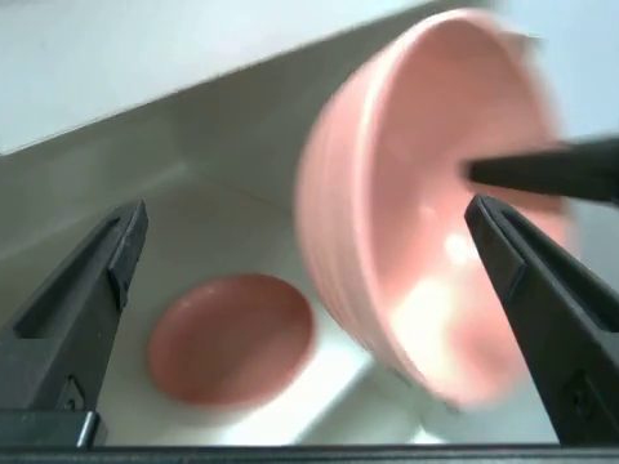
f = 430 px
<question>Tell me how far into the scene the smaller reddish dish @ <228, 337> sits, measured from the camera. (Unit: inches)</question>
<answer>Roughly 17.0 in from the viewpoint.</answer>
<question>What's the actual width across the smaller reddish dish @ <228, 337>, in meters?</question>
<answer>I'd estimate 0.172 m.</answer>
